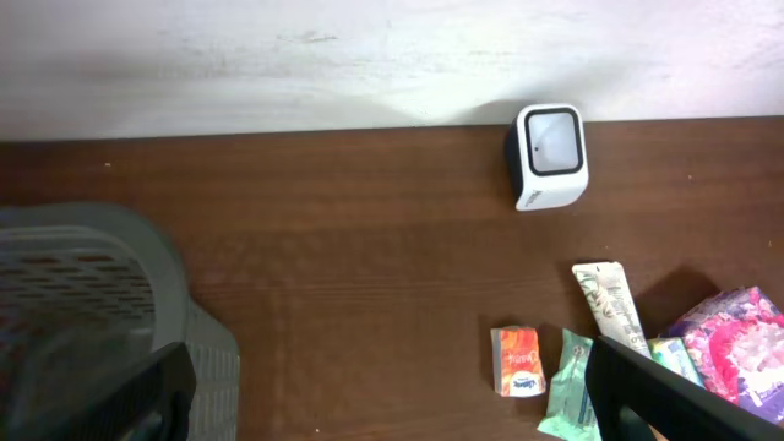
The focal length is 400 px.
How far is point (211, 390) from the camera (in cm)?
34.3
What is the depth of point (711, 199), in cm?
58.5
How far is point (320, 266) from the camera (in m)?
0.520
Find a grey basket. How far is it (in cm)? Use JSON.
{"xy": [96, 304], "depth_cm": 37.8}
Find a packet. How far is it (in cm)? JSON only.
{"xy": [518, 374], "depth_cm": 46.0}
